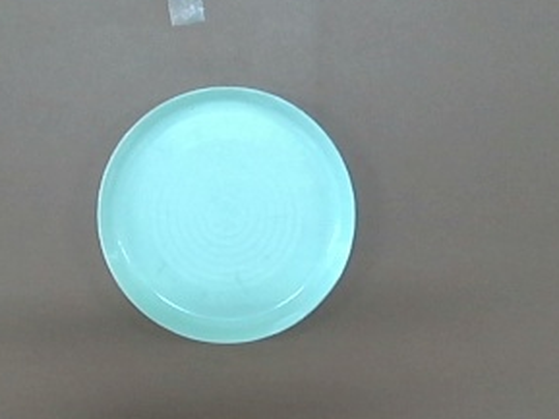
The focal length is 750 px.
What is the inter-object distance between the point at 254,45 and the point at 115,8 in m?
0.100

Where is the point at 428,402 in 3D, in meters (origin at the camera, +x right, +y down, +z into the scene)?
(0.114, 0.149, 0.575)

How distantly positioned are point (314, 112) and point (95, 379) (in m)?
0.257

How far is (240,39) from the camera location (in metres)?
0.541

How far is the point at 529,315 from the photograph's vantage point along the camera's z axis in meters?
0.574

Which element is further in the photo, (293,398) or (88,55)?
(293,398)

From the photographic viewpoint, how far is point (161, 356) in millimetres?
557

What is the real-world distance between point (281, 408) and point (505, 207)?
8.82 inches

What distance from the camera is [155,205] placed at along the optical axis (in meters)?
0.545

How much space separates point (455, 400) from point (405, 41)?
0.270 m

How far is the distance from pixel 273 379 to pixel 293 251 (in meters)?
0.100

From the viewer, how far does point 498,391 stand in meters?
0.578

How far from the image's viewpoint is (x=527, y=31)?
55.6cm

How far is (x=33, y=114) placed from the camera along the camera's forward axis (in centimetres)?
53.3

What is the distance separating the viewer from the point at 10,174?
536 mm

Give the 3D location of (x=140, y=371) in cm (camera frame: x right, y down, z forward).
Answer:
(-10.7, 12.4, 55.7)

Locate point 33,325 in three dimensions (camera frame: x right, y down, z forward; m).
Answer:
(-0.185, 0.087, 0.546)

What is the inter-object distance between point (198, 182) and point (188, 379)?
150 millimetres

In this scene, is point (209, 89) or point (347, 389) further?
point (347, 389)

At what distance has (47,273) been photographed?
0.544 meters
